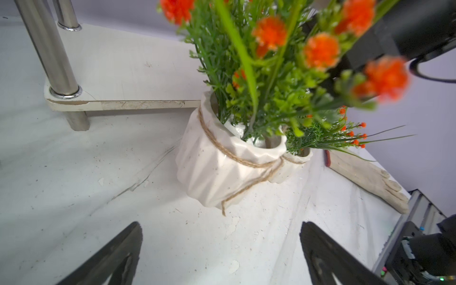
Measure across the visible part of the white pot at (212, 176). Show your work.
Physical span ≈ 7.8 cm
Edges: (183, 135), (257, 178)
Span in the image = √((257 - 183)² + (178 - 135)²) = 86 px
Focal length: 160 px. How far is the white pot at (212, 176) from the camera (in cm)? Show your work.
Depth = focal length × physical span / span in the image = 160 × 7.8 / 86 = 14.5 cm
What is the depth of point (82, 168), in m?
0.217
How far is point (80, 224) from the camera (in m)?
0.185
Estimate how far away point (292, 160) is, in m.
0.273
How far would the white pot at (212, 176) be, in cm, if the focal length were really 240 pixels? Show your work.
Depth = focal length × physical span / span in the image = 240 × 7.8 / 86 = 21.8 cm
